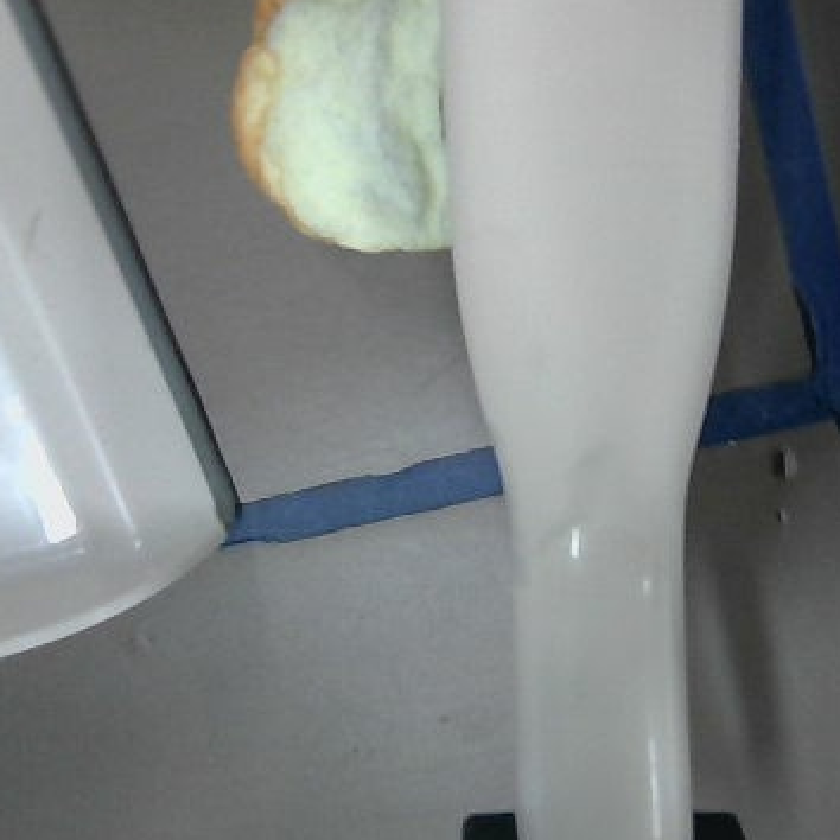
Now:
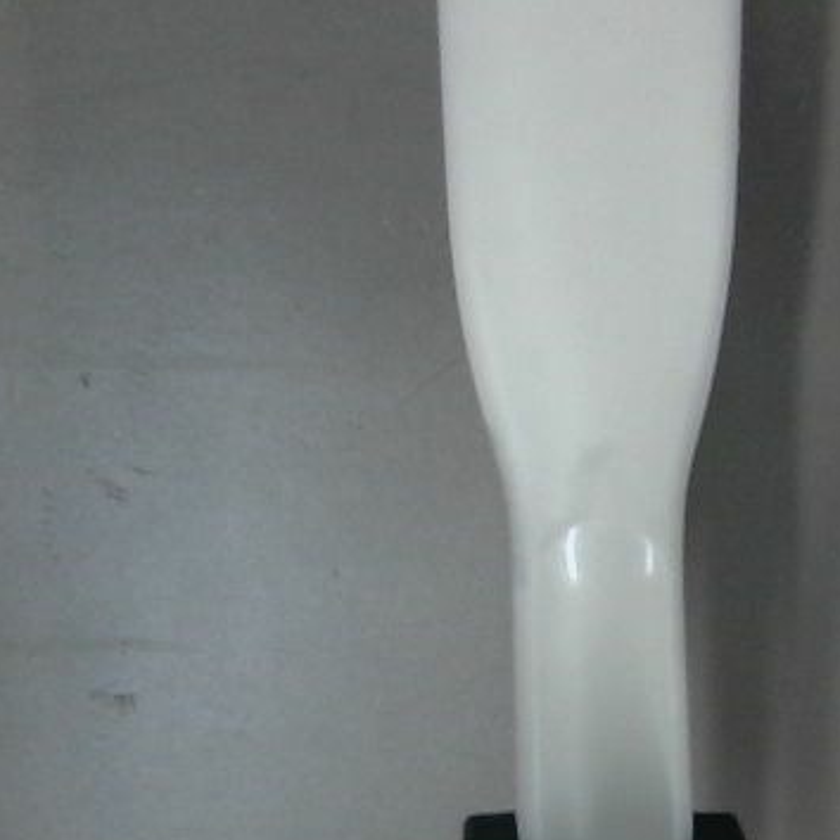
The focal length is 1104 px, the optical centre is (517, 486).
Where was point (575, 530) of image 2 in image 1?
moved
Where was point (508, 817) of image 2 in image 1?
on the gripper
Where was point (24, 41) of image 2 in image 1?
out of view
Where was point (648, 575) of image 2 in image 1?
moved
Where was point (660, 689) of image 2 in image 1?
moved
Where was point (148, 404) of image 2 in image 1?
out of view
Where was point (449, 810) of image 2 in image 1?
out of view
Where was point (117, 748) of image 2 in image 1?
out of view
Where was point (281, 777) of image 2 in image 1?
out of view
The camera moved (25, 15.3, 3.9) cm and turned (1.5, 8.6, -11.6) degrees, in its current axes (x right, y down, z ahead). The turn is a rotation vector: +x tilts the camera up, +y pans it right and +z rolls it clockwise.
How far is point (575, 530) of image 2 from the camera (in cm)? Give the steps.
Match in image 1: it moved, so can't triangulate
Estimated depth ≈ 14.0 cm
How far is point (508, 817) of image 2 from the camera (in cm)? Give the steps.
Match in image 1: it moves with the camera, so can't triangulate
Estimated depth ≈ 15.6 cm
